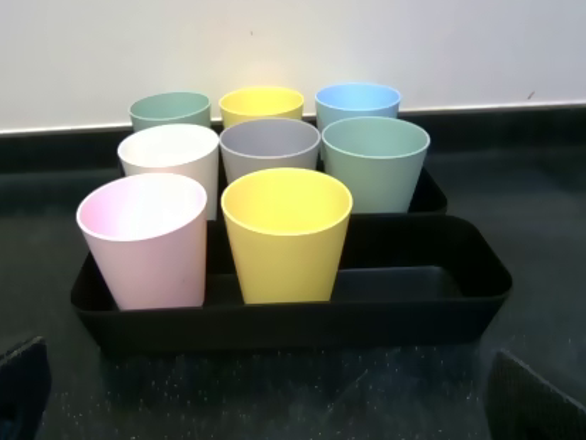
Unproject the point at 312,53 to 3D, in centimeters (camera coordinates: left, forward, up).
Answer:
(-1.8, 45.3, 16.2)

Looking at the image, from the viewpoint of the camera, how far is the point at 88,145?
487 millimetres

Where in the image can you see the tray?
(466, 291)

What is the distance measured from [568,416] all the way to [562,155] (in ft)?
1.656

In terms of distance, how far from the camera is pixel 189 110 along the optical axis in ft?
1.492

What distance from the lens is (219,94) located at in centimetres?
46.5

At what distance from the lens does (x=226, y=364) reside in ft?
0.903

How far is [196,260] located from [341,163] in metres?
0.125

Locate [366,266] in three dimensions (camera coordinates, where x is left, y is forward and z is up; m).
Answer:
(-0.054, 0.349, -0.034)

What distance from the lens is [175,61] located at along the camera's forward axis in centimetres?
44.9

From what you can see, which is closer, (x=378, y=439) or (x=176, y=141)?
(x=378, y=439)

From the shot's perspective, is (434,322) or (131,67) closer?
(434,322)

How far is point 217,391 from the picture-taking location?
0.848ft

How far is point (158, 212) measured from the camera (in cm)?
29.8

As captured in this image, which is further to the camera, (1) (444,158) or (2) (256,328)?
(1) (444,158)

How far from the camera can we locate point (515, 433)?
0.091 m

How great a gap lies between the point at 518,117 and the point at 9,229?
51.2cm

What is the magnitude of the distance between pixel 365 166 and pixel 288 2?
203 millimetres
